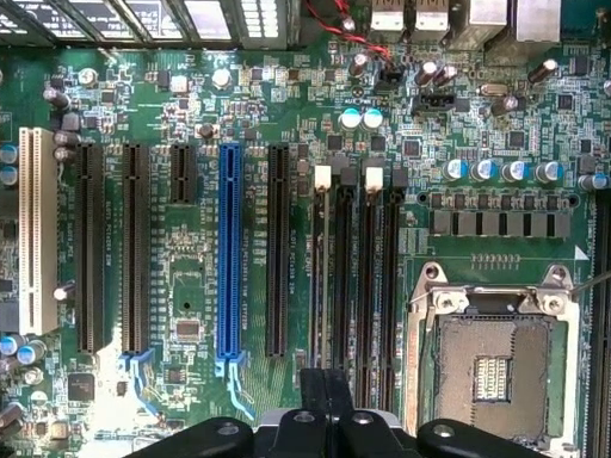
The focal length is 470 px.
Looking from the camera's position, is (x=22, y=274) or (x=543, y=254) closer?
(x=22, y=274)

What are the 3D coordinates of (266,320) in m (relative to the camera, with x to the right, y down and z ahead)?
(-0.017, 0.040, 0.204)

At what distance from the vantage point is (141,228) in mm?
198

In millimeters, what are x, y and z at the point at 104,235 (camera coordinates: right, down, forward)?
(-89, 3, 203)

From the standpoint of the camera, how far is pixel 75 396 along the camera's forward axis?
203 millimetres

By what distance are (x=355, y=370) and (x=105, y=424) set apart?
11.4 centimetres

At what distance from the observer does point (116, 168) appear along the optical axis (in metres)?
0.20

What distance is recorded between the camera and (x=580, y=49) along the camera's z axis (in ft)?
0.69

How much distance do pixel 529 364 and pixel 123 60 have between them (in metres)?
0.22

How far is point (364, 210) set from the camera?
203 mm

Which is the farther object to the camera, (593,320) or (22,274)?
(593,320)

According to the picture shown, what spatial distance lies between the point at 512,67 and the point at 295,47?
0.10m

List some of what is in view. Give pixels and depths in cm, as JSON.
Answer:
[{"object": "white latches", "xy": [322, 177], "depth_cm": 18.9}, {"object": "ram", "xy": [321, 284], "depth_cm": 20.6}, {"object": "processor socket", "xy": [491, 366], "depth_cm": 20.8}]

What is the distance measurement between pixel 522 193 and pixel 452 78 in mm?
59

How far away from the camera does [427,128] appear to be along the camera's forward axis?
8.19 inches

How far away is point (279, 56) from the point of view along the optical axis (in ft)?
0.68

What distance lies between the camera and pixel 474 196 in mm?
209
